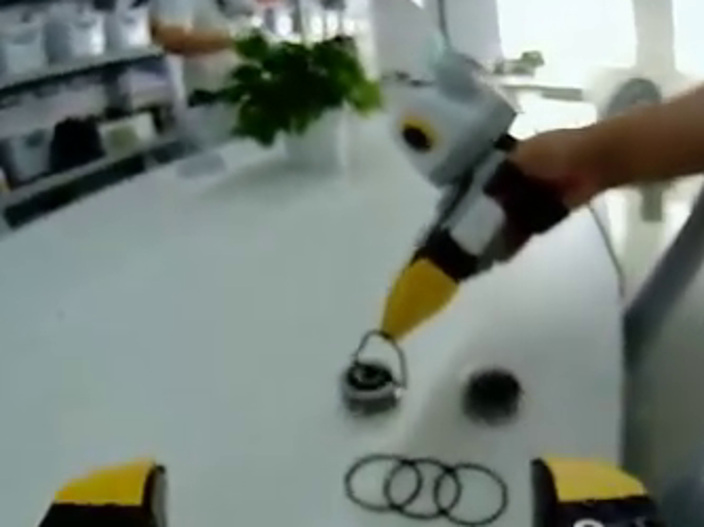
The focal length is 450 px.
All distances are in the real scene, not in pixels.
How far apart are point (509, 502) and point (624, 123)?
0.27 metres

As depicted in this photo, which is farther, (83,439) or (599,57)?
(599,57)

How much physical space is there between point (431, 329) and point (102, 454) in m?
0.29

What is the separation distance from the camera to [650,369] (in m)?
0.29

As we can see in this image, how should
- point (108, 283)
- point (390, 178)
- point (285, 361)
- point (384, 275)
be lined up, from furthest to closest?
point (390, 178) → point (108, 283) → point (384, 275) → point (285, 361)

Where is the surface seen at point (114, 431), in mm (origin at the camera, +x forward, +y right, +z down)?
(292, -181, 130)

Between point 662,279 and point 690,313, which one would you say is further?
point 662,279

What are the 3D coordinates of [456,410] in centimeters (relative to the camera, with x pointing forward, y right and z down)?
(29.2, 7.2, 10.1)

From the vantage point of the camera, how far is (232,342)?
15.48 inches

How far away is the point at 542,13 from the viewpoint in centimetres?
419.4

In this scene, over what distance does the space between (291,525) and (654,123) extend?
359 millimetres

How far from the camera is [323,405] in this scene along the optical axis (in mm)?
310

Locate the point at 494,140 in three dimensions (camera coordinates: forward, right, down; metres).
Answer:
(0.270, 0.092, -0.079)

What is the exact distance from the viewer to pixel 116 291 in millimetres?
510

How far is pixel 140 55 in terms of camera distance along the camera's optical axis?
2.09 m

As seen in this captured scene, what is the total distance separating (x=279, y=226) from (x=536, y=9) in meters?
5.06

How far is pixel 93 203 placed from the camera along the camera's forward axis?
0.97m

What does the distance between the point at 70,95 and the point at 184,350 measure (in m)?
2.72

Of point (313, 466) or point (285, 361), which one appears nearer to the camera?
point (313, 466)

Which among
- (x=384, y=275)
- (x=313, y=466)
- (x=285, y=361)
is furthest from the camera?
(x=384, y=275)

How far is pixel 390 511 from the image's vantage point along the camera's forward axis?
0.735ft

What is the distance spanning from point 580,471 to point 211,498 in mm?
223

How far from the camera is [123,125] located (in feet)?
7.62
